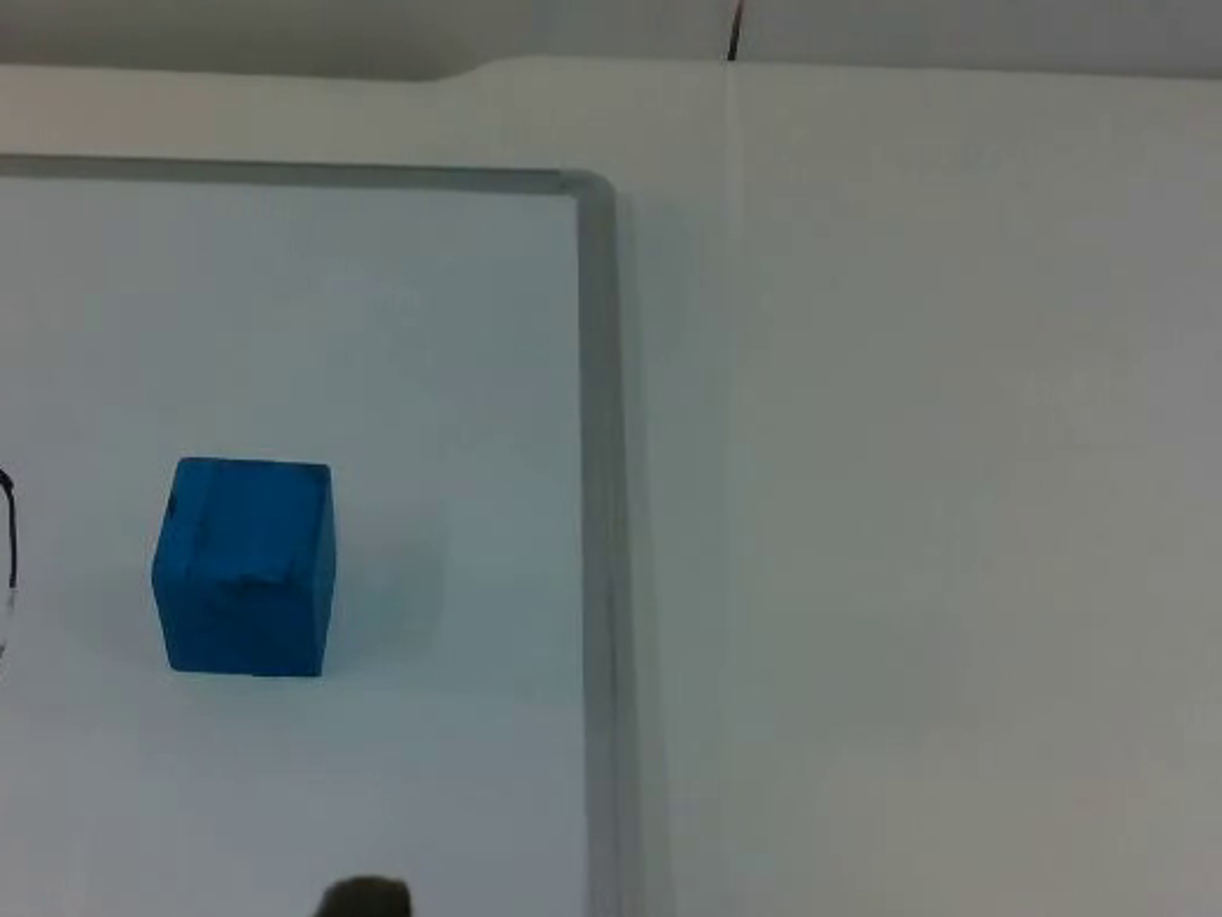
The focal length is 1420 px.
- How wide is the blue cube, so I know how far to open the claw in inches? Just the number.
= 2.3
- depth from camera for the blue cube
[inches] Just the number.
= 16.8
